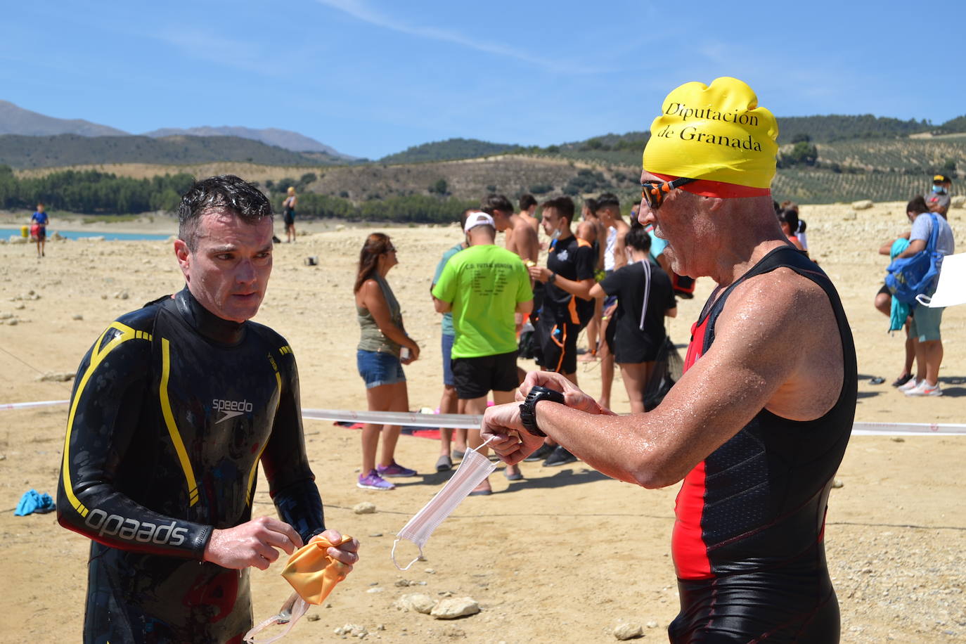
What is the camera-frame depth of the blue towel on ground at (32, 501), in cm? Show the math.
Edge pixels: (14, 510), (55, 504)
Physical span across the line of sight ≈ 30.3 cm
Span in pixels = √((55 - 14)² + (510 - 504)²) = 41 px
Focal length ≈ 870 px
Depth = focal length × physical span / span in pixels = 870 × 30.3 / 41 = 643.0 cm
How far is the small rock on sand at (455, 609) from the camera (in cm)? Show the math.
Edge pixels: (430, 612), (479, 605)
Physical span across the line of sight ≈ 27.0 cm
Span in pixels = √((479 - 430)² + (612 - 605)²) = 49 px
Depth = focal length × physical span / span in pixels = 870 × 27.0 / 49 = 479.4 cm
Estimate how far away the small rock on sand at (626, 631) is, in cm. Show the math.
Edge pixels: (612, 634), (643, 629)
Physical span across the line of sight ≈ 15.6 cm
Span in pixels = √((643 - 612)² + (634 - 629)²) = 31 px
Depth = focal length × physical span / span in pixels = 870 × 15.6 / 31 = 437.8 cm
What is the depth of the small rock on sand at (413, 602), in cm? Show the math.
Edge pixels: (397, 599), (435, 606)
Physical span across the line of sight ≈ 21.6 cm
Span in pixels = √((435 - 397)² + (606 - 599)²) = 39 px
Depth = focal length × physical span / span in pixels = 870 × 21.6 / 39 = 481.8 cm
